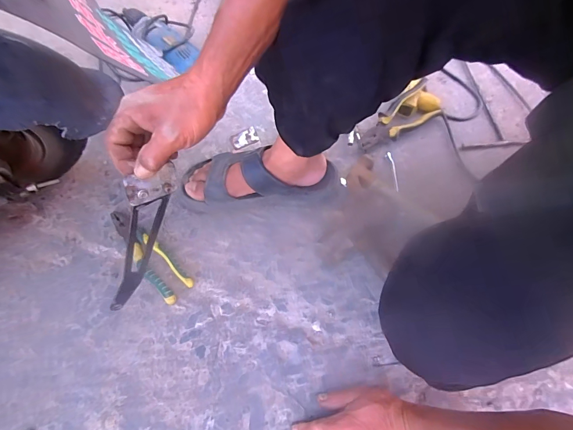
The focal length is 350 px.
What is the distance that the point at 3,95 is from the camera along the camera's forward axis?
39.9 cm

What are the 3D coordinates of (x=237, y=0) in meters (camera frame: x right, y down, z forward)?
(-0.043, -0.190, 0.311)

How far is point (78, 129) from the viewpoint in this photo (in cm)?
48.8

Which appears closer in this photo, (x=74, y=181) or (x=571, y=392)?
(x=571, y=392)

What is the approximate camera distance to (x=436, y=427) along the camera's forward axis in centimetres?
41.8

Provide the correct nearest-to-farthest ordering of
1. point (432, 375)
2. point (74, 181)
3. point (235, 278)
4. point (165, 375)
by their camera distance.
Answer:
point (432, 375) < point (165, 375) < point (235, 278) < point (74, 181)

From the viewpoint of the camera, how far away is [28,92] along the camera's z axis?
0.419m

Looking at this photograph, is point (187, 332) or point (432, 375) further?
point (187, 332)

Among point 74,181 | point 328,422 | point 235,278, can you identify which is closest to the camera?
point 328,422

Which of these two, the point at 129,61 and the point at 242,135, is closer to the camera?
the point at 129,61

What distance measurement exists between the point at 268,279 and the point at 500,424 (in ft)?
1.174

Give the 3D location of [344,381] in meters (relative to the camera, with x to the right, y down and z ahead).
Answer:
(0.087, 0.252, 0.529)

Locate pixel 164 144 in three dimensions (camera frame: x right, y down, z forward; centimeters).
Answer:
(-11.4, -6.6, 32.9)

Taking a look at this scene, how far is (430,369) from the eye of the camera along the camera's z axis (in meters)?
0.376

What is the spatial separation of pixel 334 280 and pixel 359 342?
10.5 centimetres

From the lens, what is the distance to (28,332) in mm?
540

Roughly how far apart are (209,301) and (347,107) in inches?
14.85

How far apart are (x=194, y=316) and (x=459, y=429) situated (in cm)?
39.1

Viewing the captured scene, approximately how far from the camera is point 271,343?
552 millimetres

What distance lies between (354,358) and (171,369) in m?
0.282

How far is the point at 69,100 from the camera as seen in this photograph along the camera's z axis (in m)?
0.462

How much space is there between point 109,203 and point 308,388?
0.467 m

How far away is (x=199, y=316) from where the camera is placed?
0.565 metres
